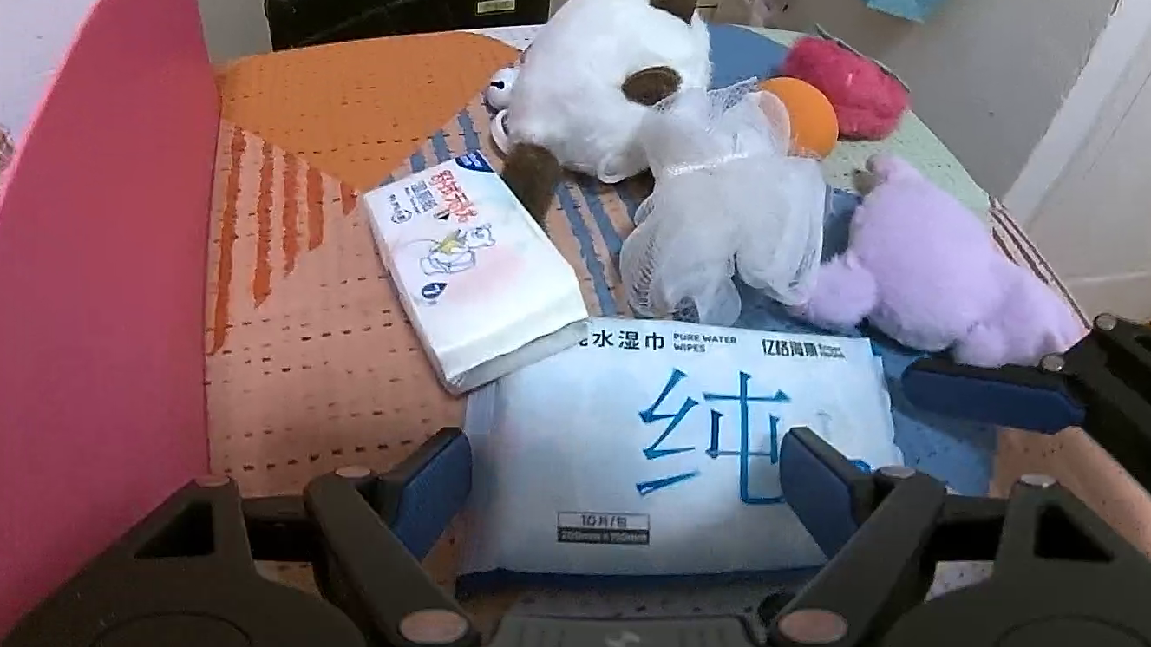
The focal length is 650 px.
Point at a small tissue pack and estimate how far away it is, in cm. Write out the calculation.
Position in the image: (493, 298)
Edges: (400, 299), (546, 235)
Apparent size = √((546 − 400)² + (299 − 235)²) = 159 px
Real size ≈ 4.3 cm
Distance from the camera = focal length × real size / apparent size = 650 × 4.3 / 159 = 17.6 cm
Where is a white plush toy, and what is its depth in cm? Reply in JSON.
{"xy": [628, 40], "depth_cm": 20.5}
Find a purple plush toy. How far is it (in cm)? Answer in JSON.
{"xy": [922, 271], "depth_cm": 19.9}
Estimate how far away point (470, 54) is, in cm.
29.2
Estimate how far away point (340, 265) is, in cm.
20.0
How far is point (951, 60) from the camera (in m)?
0.743
